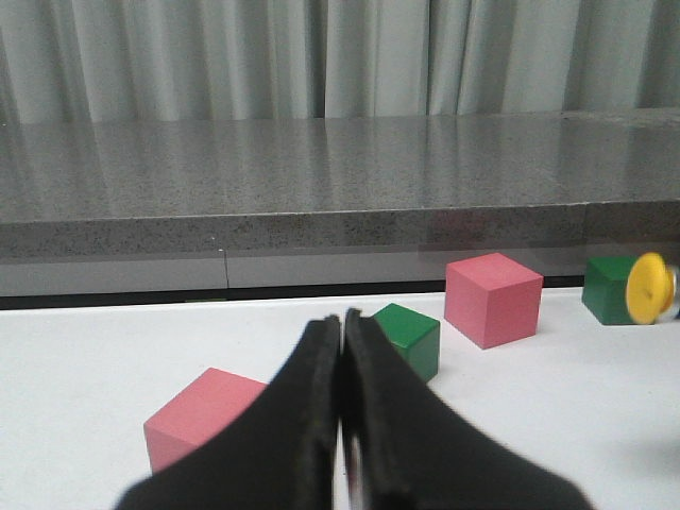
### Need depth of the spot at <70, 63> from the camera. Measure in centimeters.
107.8

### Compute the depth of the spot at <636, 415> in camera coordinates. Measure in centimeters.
38.3

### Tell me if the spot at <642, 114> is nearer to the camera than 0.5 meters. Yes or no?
No

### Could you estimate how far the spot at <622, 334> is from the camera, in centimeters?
48.0

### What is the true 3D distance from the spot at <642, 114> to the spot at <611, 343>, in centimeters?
77.3

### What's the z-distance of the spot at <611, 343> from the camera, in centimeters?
46.7

